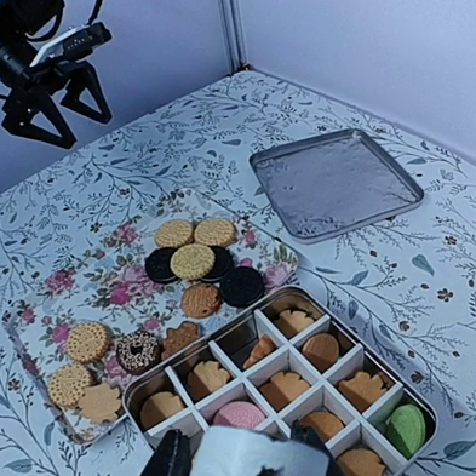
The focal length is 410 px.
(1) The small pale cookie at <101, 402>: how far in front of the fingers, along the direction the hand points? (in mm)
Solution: About 180 mm.
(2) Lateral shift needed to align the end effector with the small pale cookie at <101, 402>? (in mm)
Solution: From here, 121 mm left.
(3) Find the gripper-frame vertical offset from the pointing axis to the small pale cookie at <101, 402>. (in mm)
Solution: Move the gripper 194 mm down.
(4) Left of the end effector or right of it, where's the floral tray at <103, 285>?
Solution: The floral tray at <103, 285>? left.
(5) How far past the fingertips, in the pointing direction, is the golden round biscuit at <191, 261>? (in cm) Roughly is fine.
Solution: 32 cm forward.
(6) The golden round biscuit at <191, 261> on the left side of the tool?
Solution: yes
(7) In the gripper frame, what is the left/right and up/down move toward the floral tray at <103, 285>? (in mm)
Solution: You'd move 151 mm left and 160 mm down.
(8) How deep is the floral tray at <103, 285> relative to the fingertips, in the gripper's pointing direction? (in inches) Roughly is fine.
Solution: About 13 in.
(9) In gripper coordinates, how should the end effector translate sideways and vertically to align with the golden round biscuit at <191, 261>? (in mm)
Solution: Move 46 mm left and 124 mm down.
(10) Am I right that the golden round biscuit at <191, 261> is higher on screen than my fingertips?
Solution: Yes.
